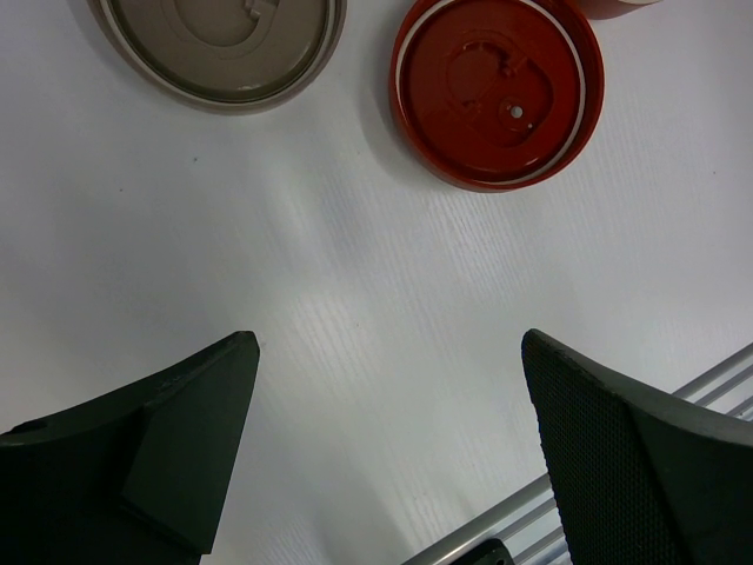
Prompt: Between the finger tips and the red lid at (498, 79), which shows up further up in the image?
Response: In the image, the red lid at (498, 79) appears further up.

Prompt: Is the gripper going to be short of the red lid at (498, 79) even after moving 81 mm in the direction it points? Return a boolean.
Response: true

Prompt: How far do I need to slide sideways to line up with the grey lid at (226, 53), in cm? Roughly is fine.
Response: Maybe 8 cm to the left.

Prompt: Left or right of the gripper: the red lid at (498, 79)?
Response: That's right.

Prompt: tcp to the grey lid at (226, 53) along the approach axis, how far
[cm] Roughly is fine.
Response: Looks like 15 cm.

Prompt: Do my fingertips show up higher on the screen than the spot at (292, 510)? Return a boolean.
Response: True.

